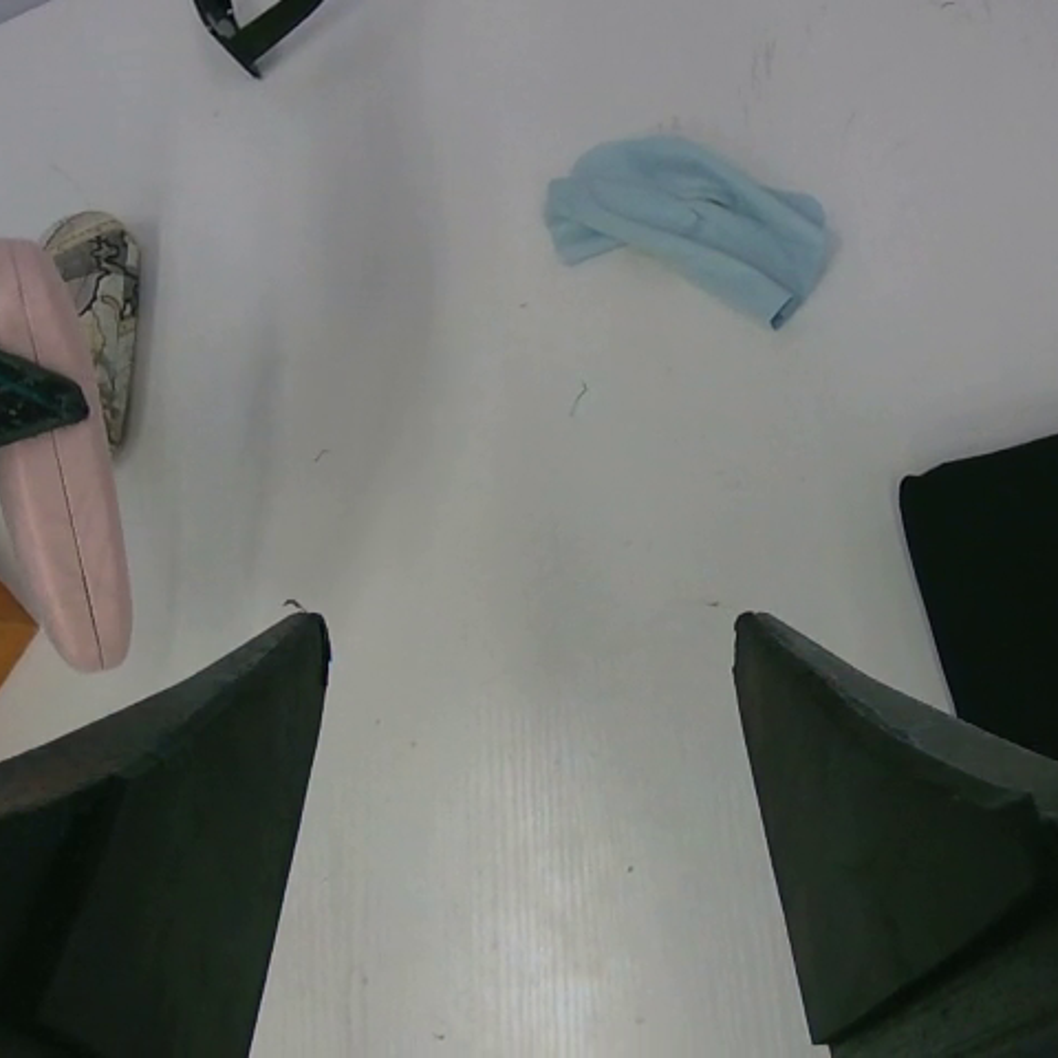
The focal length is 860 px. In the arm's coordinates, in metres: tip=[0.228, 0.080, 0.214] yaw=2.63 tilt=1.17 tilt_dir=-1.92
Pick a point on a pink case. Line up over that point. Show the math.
Pink case: pixel (58, 494)
Going straight down, the gripper lands at: (721, 699)
Gap right in the picture ≈ -0.194 m
Gap up in the picture ≈ 0.064 m
Picture right, in the arm's axes = (cos(yaw), sin(yaw)) = (cos(2.63), sin(2.63)) = (-0.872, 0.490)
Picture up, in the arm's axes = (-sin(yaw), cos(yaw)) = (-0.490, -0.872)
Move = gap right × picture right + gap up × picture up = -0.194 × (-0.872, 0.490) + 0.064 × (-0.490, -0.872) = (0.138, -0.151) m
New position = tip + move = (0.228, 0.080) + (0.138, -0.151) = (0.366, -0.071) m
Length of the move = √(0.138² + (-0.151)²) = 0.205 m
Lined up already (within 0.02 m)? 0.205 ≥ 0.02, so no
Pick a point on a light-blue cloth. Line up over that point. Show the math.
Light-blue cloth: pixel (664, 197)
Going straight down, the gripper lands at: (721, 699)
Gap right in the picture ≈ -0.011 m
Gap up in the picture ≈ 0.221 m
Picture right, in the arm's axes = (cos(yaw), sin(yaw)) = (cos(2.63), sin(2.63)) = (-0.872, 0.490)
Picture up, in the arm's axes = (-sin(yaw), cos(yaw)) = (-0.490, -0.872)
Move = gap right × picture right + gap up × picture up = -0.011 × (-0.872, 0.490) + 0.221 × (-0.490, -0.872) = (-0.099, -0.198) m
New position = tip + move = (0.228, 0.080) + (-0.099, -0.198) = (0.129, -0.118) m
Length of the move = √((-0.099)² + (-0.198)²) = 0.221 m
Lined up already (within 0.02 m)? 0.221 ≥ 0.02, so no
